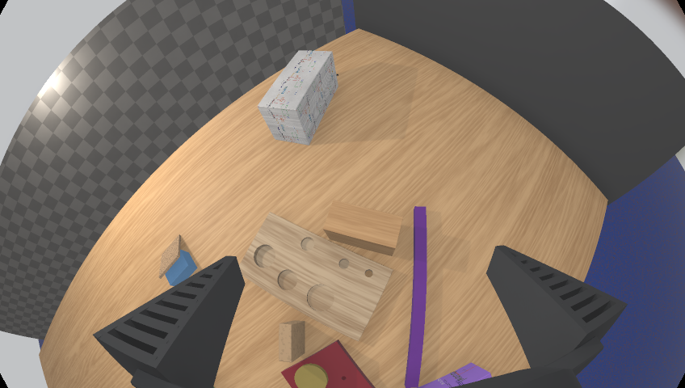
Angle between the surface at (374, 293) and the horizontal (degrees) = 0
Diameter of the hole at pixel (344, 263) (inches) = 0.6
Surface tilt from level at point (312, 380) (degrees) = 0
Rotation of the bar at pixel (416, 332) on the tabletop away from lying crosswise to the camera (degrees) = 85
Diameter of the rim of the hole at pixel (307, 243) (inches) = 0.8
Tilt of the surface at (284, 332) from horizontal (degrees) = 0
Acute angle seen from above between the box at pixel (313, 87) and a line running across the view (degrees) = 72
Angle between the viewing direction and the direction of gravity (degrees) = 26
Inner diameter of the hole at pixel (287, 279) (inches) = 1.2
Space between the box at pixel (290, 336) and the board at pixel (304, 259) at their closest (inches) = 0.4
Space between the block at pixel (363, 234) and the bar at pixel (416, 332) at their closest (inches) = 0.9
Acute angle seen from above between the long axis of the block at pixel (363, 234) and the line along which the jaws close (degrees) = 19
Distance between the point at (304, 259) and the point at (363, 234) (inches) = 3.8
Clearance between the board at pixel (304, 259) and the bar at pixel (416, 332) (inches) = 1.1
